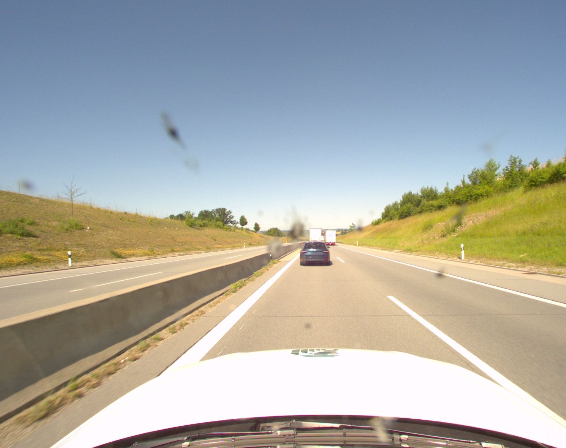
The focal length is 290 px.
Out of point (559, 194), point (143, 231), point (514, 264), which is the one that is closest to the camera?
point (514, 264)

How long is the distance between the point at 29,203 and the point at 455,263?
41082 millimetres

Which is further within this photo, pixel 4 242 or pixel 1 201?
pixel 1 201

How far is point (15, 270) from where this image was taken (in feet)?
59.3

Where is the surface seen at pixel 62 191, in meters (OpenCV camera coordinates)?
(-22.81, -3.18, 32.85)

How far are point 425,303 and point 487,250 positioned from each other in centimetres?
1578

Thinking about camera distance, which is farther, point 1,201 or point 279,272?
point 1,201

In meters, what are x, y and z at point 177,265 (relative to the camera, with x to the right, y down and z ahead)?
(-7.25, 2.91, 20.85)

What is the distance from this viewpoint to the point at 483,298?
6.73 meters

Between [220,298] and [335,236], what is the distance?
67.4 m

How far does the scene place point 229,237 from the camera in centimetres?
7907

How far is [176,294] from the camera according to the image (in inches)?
242

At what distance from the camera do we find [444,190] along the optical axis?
48889mm

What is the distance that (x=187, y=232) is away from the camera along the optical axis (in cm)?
5895

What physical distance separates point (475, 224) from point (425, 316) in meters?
25.1

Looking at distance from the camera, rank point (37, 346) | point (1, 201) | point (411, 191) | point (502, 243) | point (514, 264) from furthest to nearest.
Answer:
point (411, 191) > point (1, 201) > point (502, 243) > point (514, 264) > point (37, 346)

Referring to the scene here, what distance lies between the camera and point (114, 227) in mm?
38718

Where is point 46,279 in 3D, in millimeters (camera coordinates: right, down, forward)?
(-10761, 2564, 14278)

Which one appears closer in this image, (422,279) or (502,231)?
(422,279)

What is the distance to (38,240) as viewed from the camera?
81.1 feet

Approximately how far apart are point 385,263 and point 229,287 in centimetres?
1190

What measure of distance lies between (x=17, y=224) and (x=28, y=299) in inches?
787

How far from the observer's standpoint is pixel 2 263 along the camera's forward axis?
18.9 m
